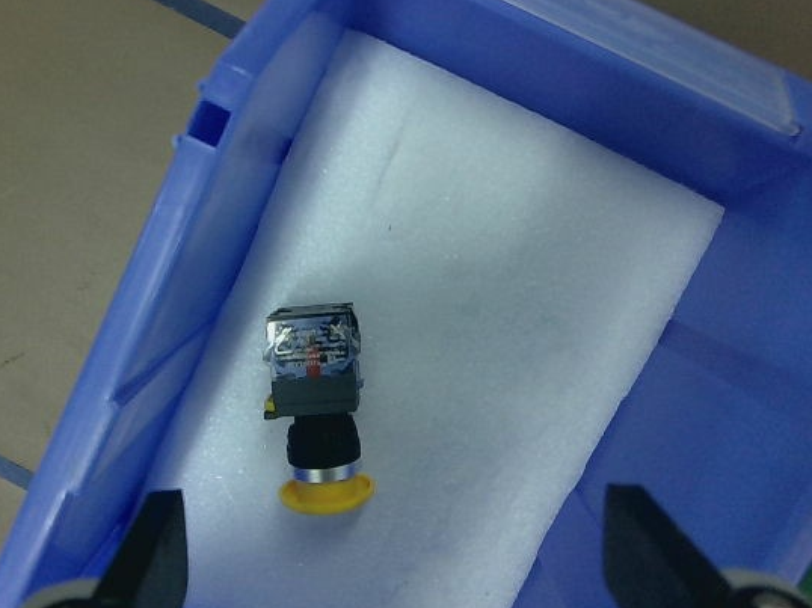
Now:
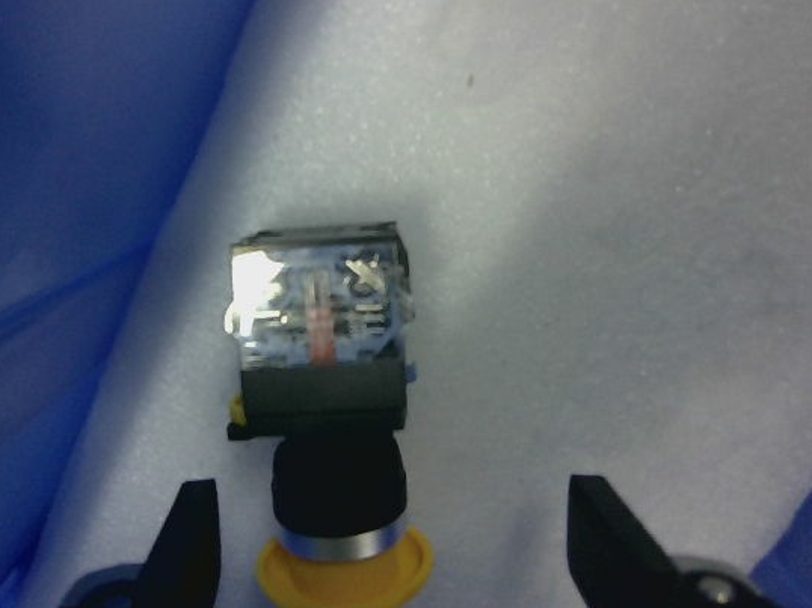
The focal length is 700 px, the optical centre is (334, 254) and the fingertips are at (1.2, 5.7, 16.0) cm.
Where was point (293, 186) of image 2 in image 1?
[296, 284]
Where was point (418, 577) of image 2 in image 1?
[366, 493]
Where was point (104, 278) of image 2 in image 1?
[195, 338]
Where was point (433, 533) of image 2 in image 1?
[379, 479]
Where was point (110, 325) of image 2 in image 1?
[193, 363]
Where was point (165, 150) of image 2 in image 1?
[229, 268]
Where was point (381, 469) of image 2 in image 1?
[345, 432]
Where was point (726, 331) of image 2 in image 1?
[536, 360]
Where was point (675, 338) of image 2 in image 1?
[509, 364]
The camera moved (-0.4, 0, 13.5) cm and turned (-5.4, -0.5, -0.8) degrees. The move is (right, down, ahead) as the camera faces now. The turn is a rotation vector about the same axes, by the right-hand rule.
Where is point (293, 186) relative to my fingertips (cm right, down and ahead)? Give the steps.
Same point in image 1: (296, 284)
Lens distortion: small
Corrected for the turn = (296, 284) rotated by (5.4, 0.5, 0.8) degrees = (302, 217)
Disparity in y = 217 - 186 = 31 px
Pixels from centre = 217 - 254 = -37 px
Depth = (focal length * move down - pixels from centre * move ahead) / disparity = (700 * 0 - (-37) * 13.5) / 31 = (0 - (-499.5)) / 31 = 499.5 / 31 = 16.1 cm
Right of the camera = (x - centre x) * depth / focal length = (293 - 334) * 16.1 / 700 = -0.9 cm
Down from the camera = (y - centre y) * depth / focal length = (186 - 254) * 16.1 / 700 = -1.6 cm
From the fingertips = (right, down, depth) - fingertips = (-0.9, -1.6, 16.1) - (1.2, 5.7, 16.0) = (-2.1, -7.3, 0.1) cm
Would closing now pinch that exact spot? no
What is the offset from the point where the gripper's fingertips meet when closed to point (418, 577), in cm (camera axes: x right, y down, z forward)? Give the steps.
Same point in image 1: (366, 493)
Lens distortion: small
Corrected for the turn = (366, 493) rotated by (5.4, 0.5, 0.8) degrees = (368, 422)
Disparity in y = 422 - 577 = -155 px
Pixels from centre = 422 - 254 = 168 px
Depth = (focal length * move down - pixels from centre * move ahead) / disparity = (700 * 0 - 168 * 13.5) / (-155) = (0 - 2268) / (-155) = -2268 / (-155) = 14.6 cm
Right of the camera = (x - centre x) * depth / focal length = (418 - 334) * 14.6 / 700 = 1.8 cm
Down from the camera = (y - centre y) * depth / focal length = (577 - 254) * 14.6 / 700 = 6.7 cm
From the fingertips = (right, down, depth) - fingertips = (1.8, 6.7, 14.6) - (1.2, 5.7, 16.0) = (0.6, 1.0, -1.4) cm
Would closing now pinch that exact spot? yes
